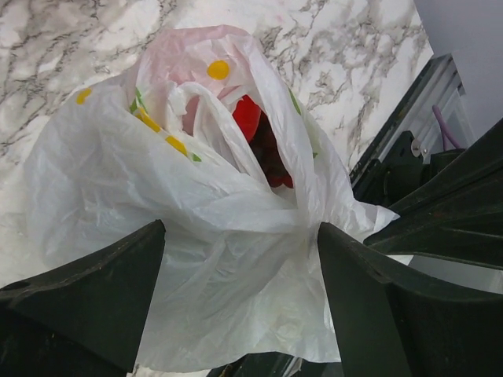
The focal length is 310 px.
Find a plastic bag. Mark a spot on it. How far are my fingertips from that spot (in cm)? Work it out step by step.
Where the fingertips would meet: at (240, 231), depth ≈ 14.9 cm
Plastic bag: at (240, 290), depth ≈ 15.7 cm
Forward = object depth − fingertip depth = 15.7 − 14.9 = 0.8 cm
Right of the fingertips ≈ -0.1 cm
Down from the fingertips ≈ 3.2 cm
Total distance = √(forward² + right² + down²) = √(0.8² + (-0.1)² + 3.2²) = 3.3 cm
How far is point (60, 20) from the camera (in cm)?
23.6
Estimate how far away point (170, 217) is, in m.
0.141
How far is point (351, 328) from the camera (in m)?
0.105
